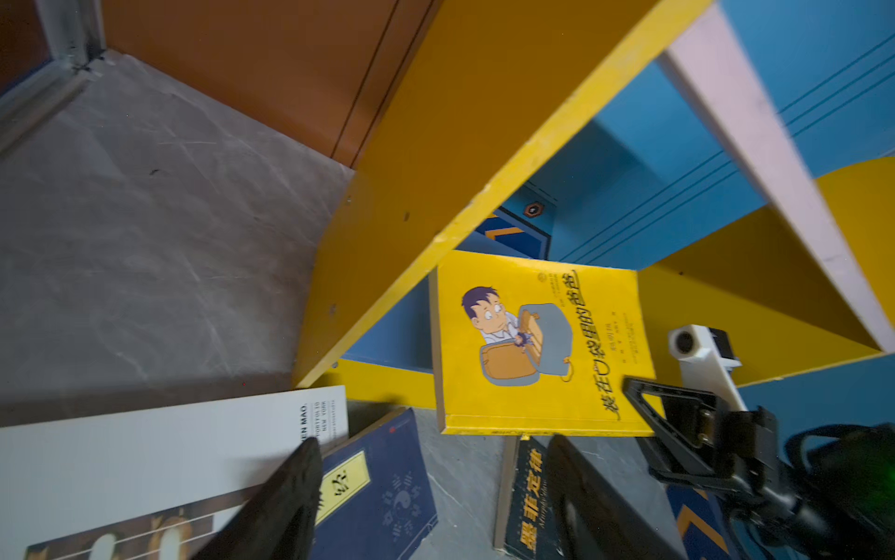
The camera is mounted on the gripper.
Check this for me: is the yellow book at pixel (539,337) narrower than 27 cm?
yes
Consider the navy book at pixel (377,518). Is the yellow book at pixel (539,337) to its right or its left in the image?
right
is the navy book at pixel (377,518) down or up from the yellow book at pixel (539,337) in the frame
down
